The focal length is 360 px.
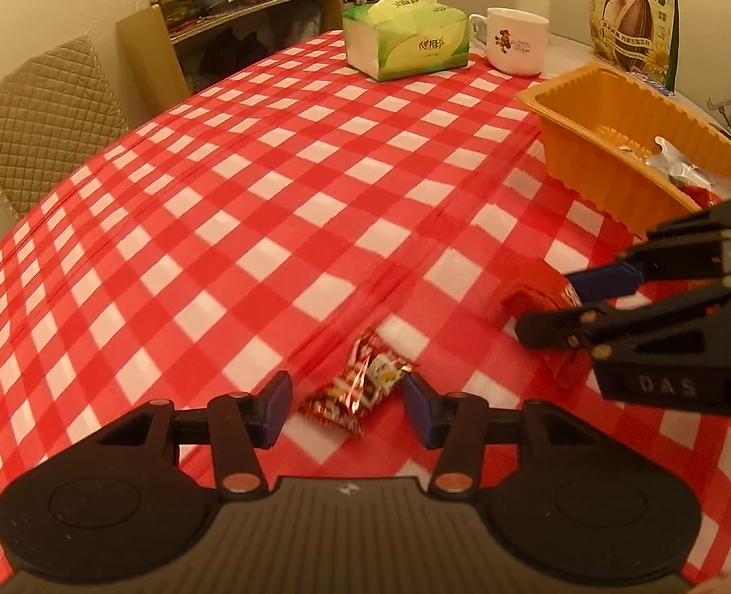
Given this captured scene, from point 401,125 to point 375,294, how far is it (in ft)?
0.632

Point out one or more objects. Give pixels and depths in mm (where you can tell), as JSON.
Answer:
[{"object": "red-checked tablecloth", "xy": [241, 216], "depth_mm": 253}, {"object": "red snack packet", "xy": [535, 294], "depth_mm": 164}, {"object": "sunflower-seed bag", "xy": [632, 26]}, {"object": "orange bin", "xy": [596, 144], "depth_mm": 178}, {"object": "foil-wrapped candy", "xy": [357, 390], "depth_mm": 158}]

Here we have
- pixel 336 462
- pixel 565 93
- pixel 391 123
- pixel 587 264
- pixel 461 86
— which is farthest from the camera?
pixel 461 86

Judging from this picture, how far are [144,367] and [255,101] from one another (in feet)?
1.121

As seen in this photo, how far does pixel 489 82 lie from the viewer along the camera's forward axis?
36.2cm

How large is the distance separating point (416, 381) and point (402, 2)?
43.0 cm

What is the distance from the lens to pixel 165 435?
0.071m

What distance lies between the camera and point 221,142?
323 mm

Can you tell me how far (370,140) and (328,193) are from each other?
3.07 inches

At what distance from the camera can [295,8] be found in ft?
3.127

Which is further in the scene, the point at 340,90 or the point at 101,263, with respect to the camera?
the point at 340,90

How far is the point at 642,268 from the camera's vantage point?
0.136m

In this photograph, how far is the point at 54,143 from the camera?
62.4cm

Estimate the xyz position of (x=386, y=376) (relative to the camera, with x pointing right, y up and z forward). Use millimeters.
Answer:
(9, -36, 161)

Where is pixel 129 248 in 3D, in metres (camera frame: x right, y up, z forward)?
(-0.191, 0.039, 0.248)

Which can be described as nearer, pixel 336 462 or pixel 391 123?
pixel 336 462

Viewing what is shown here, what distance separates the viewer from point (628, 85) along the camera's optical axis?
260mm

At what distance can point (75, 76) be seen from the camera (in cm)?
58.2
